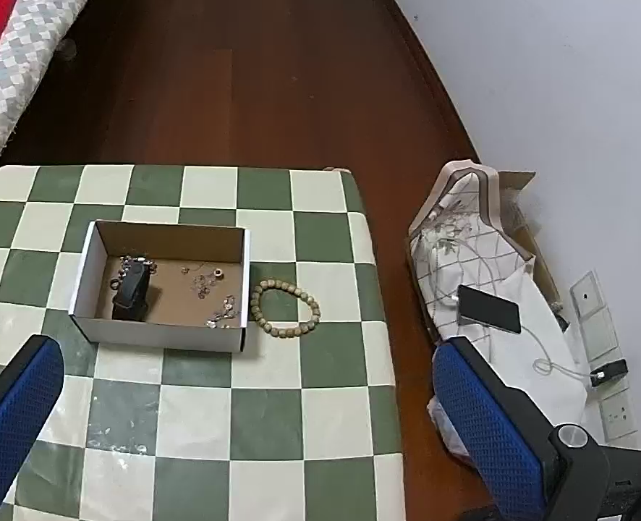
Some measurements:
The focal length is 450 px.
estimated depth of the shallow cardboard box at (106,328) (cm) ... 42.0
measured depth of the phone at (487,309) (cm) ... 86.3
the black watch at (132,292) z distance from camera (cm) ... 44.6
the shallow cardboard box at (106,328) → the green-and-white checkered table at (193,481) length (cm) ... 18.3
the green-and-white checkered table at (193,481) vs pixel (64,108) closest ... green-and-white checkered table at (193,481)
